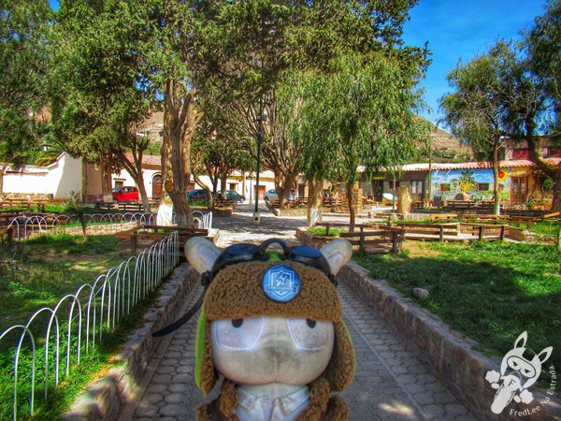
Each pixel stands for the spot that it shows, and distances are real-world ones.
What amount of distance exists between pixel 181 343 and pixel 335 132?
25.7 ft

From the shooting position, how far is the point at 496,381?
123 inches

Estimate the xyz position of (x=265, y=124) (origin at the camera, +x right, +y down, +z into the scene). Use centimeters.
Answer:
(-90, -497, 2266)

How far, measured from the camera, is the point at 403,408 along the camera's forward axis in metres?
3.39

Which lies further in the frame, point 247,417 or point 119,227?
point 119,227

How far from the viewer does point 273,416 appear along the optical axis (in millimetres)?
2021

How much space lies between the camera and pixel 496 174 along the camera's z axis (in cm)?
2080

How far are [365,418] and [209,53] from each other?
11.2 metres

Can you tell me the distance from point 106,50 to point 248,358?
1096 centimetres

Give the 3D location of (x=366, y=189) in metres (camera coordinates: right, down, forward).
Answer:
(10.26, -2.50, 46.22)

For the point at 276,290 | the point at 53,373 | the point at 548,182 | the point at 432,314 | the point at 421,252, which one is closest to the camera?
the point at 276,290

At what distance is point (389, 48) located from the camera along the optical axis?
13898 mm

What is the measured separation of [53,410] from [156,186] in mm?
42637

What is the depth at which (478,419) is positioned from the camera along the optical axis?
3.20 meters

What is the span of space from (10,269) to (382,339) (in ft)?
21.1

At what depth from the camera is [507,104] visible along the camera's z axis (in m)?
21.0

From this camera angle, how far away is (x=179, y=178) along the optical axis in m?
12.1

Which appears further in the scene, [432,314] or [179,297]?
[179,297]

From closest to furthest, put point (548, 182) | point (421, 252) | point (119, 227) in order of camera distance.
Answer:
point (421, 252), point (119, 227), point (548, 182)

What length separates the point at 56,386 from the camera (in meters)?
2.79

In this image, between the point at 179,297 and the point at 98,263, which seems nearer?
the point at 179,297

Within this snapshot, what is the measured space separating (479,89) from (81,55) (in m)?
19.5

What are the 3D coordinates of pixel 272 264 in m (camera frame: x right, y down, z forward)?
(-0.04, 0.30, 2.14)
